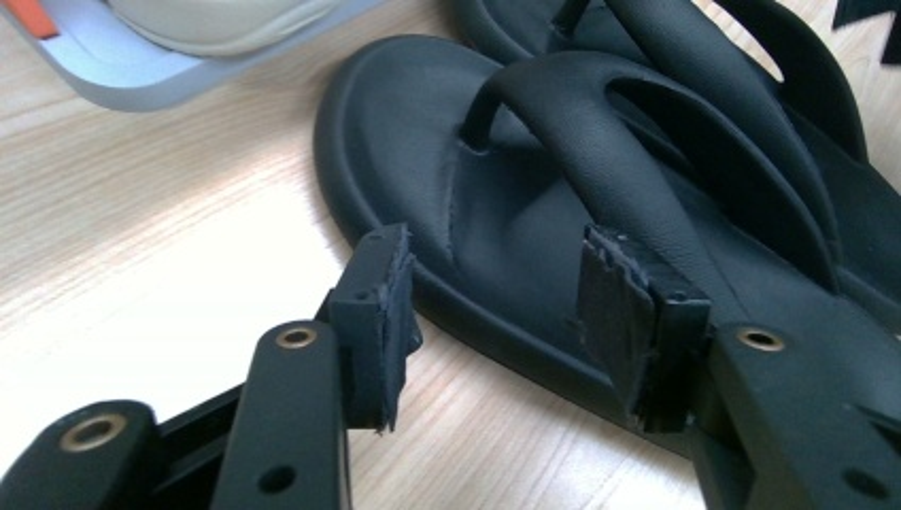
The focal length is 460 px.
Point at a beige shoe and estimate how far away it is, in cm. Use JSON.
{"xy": [200, 26], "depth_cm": 15.0}
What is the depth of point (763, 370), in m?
0.064
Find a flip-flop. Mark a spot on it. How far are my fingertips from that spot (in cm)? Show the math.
Where the fingertips would meet: at (491, 263), depth ~ 11.2 cm
Flip-flop: at (498, 179), depth ~ 17.6 cm
Ahead = object depth - fingertip depth = 17.6 - 11.2 = 6.4 cm
Right of the fingertips ~ 0.8 cm
Down from the fingertips ~ -3.1 cm
Straight-line distance = sqrt(ahead**2 + right**2 + down**2) = sqrt(6.4**2 + 0.8**2 + (-3.1)**2) = 7.2 cm
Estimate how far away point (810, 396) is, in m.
0.059
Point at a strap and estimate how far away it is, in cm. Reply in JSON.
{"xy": [555, 88], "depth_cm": 14.4}
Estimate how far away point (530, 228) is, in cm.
17.2
